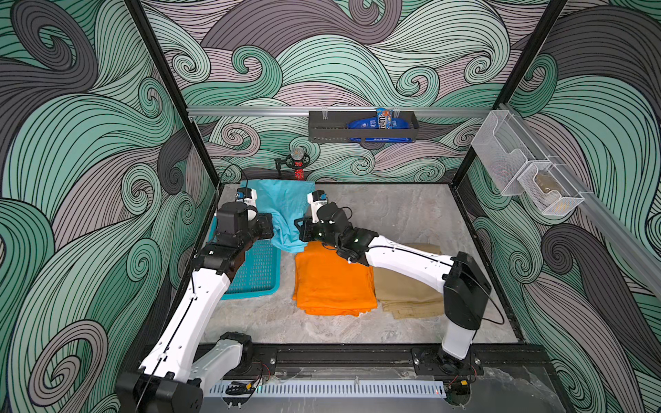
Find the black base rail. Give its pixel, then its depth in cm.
(263, 360), 74.0 cm
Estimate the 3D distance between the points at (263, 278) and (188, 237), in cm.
37.8
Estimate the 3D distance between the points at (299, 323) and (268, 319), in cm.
10.6
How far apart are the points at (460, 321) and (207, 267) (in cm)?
50.6
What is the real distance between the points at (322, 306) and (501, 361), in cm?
56.5
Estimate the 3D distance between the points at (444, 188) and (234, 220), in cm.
104.6
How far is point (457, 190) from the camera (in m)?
1.275
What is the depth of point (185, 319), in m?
0.429
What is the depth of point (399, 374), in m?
0.727
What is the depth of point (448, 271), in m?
0.476
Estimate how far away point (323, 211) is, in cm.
62.7
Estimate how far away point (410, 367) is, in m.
0.750
